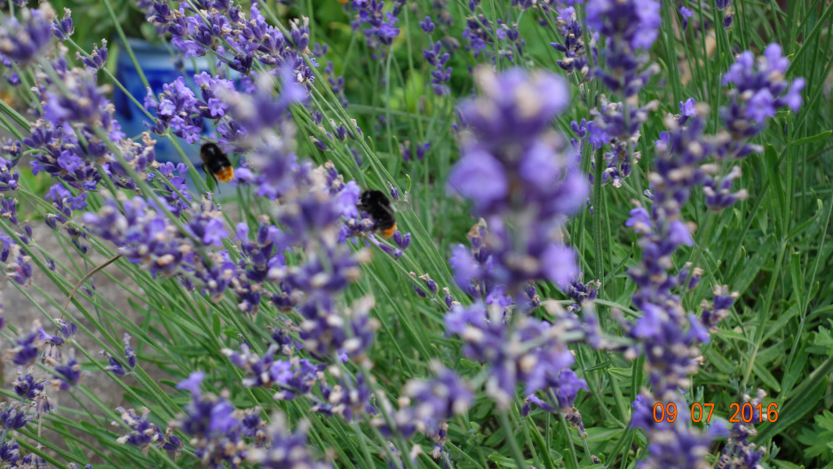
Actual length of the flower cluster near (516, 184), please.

4.5 cm.

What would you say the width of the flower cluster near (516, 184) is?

2.8 cm.

